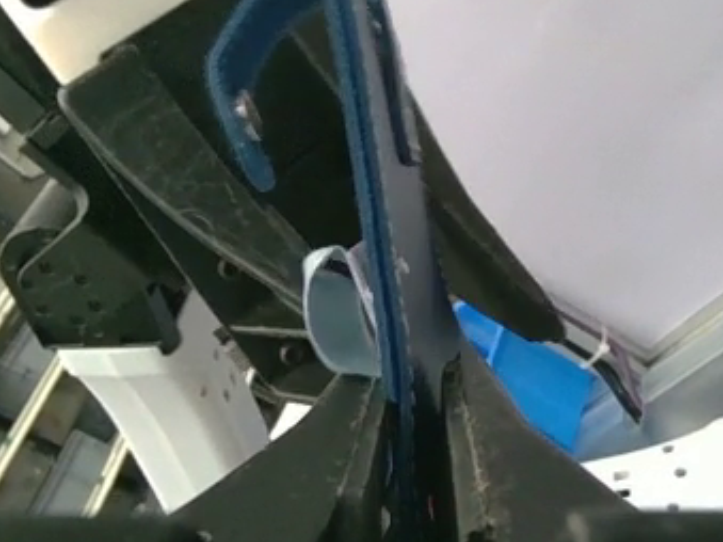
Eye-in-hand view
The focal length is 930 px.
Point (207, 75) and point (73, 540): which one is nearer to the camera? Use a full sentence.
When point (207, 75) and point (73, 540) are compared by distance to the camera, the closer is point (73, 540).
Point (444, 41) and point (267, 131): which one is nearer to the camera? Use a full sentence.
When point (444, 41) and point (267, 131) are compared by distance to the camera, the closer is point (267, 131).
Point (97, 11) and point (24, 188): which one is nearer to the camera? Use a full sentence.
When point (97, 11) and point (24, 188) are compared by distance to the camera, the closer is point (97, 11).
What distance is there between point (267, 131) and point (444, 41) in m? Tell me briefly.
From point (267, 131) to point (444, 41) it is 0.433 m.
Quick check: how far is point (97, 11) from point (24, 188) in m? Tell me briefly.
Point (97, 11) and point (24, 188) sit about 0.458 m from each other.
Point (39, 176) — depth in m? Tell me briefly.
Point (39, 176) sits 0.694 m from the camera.
